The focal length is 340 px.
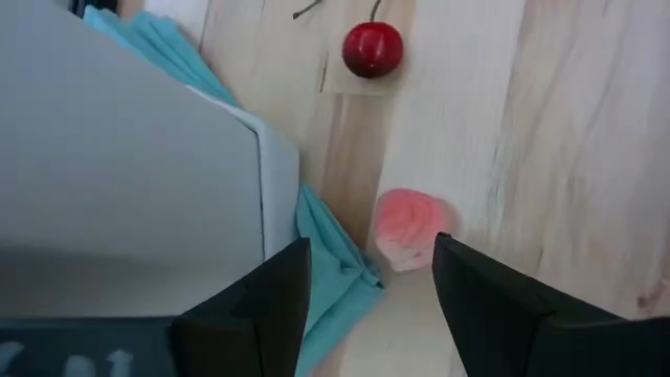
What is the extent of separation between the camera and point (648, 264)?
107 millimetres

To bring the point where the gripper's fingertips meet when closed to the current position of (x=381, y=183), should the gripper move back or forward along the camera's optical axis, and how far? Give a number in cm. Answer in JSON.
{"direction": "forward", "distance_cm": 3.8}

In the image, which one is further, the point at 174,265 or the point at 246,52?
the point at 246,52

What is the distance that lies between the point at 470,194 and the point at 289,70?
0.11 metres

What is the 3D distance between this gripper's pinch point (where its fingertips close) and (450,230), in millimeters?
42

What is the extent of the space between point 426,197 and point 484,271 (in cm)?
5.0

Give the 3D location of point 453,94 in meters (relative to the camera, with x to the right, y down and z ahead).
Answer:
(0.047, -0.039, 0.137)

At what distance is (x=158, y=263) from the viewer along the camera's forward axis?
3.72 inches

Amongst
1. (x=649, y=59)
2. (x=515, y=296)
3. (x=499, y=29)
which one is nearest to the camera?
(x=515, y=296)

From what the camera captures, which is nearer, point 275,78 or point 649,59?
point 649,59

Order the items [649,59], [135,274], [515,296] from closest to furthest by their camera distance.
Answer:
[515,296] < [135,274] < [649,59]

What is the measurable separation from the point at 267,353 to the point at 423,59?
0.13 metres

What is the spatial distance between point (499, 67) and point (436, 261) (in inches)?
3.23

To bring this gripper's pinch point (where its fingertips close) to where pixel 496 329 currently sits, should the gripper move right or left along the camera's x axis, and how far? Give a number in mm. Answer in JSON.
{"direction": "right", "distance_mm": 23}

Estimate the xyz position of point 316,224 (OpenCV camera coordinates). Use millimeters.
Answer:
(-9, 14, 146)

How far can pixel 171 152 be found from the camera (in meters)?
0.10

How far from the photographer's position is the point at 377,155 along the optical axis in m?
0.15

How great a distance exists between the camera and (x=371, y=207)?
0.15m

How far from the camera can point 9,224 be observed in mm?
67

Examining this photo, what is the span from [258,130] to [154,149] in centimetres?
5.0

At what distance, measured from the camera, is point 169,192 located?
10.1 cm

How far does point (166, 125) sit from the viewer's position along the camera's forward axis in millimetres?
105

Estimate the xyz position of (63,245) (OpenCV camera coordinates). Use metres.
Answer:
(-0.061, 0.012, 0.075)

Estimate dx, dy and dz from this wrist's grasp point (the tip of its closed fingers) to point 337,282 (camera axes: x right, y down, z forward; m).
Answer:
(-0.010, 0.016, 0.022)

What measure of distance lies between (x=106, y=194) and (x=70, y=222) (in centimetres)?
1.1

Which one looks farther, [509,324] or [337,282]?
[337,282]

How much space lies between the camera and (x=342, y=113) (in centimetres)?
15.9
